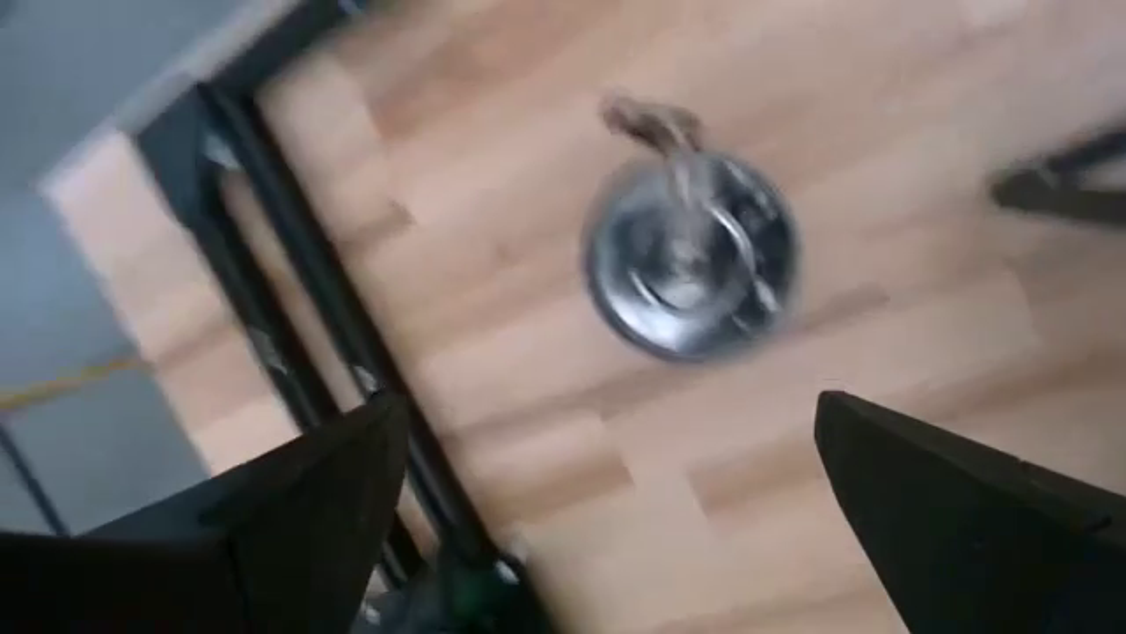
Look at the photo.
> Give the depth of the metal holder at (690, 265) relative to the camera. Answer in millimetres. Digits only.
201
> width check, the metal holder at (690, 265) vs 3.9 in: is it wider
no
